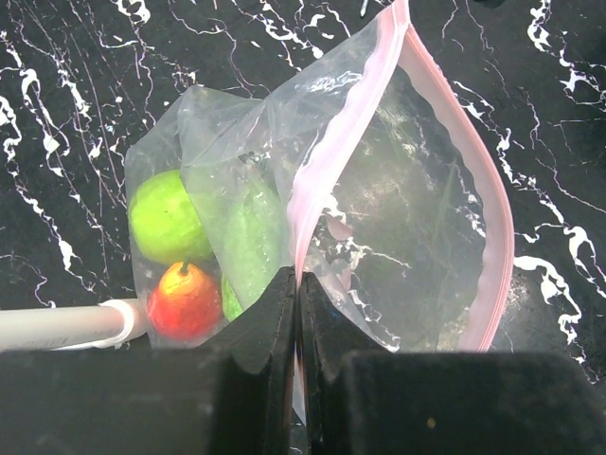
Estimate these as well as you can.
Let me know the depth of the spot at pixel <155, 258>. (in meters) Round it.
0.31 meters from the camera.
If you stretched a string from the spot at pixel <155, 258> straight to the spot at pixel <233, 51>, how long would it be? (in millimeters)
I get 214 millimeters.
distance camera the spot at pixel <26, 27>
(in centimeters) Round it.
Maybe 42 centimeters.
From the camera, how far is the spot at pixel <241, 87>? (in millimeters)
I'd say 387 millimeters.
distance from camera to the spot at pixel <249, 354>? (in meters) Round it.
0.07 meters.
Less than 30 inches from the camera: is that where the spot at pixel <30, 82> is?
Yep.
